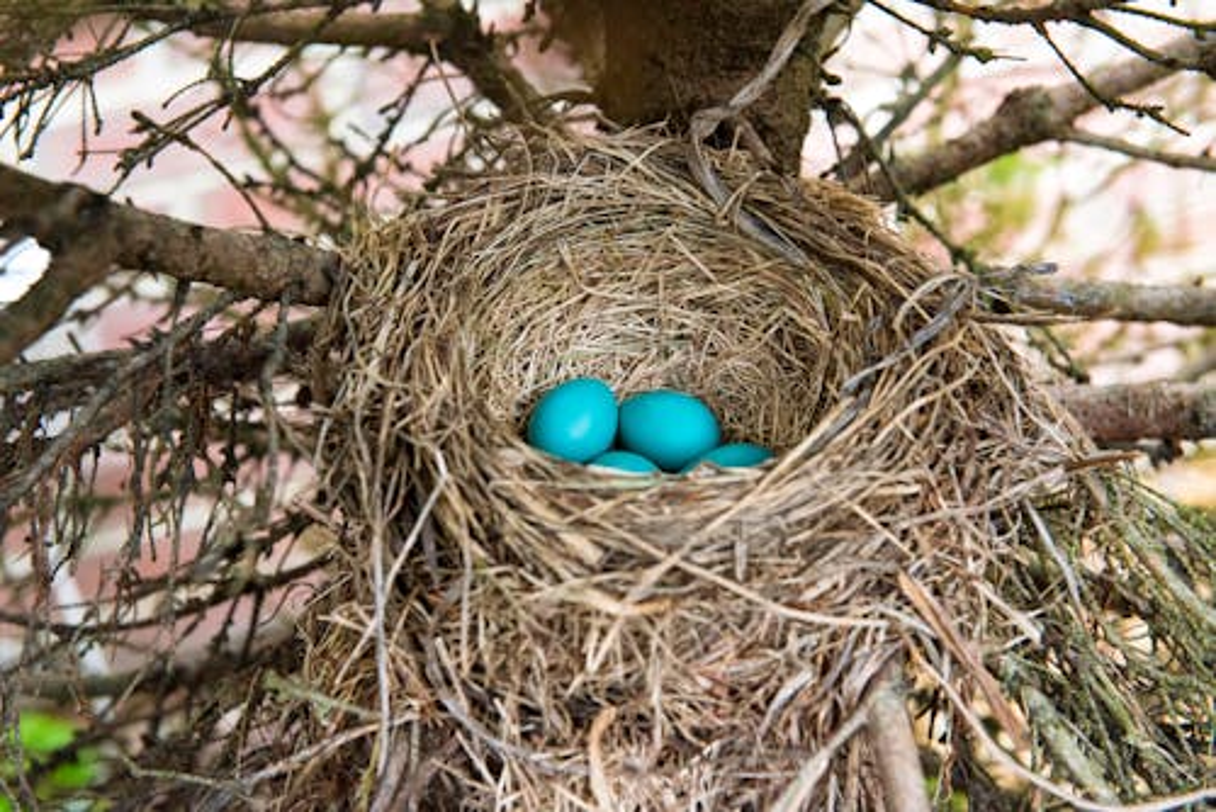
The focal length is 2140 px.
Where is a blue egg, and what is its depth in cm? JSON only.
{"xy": [667, 426], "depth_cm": 58.9}
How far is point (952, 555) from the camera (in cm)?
49.6
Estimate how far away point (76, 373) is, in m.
0.521
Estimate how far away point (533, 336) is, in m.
0.590
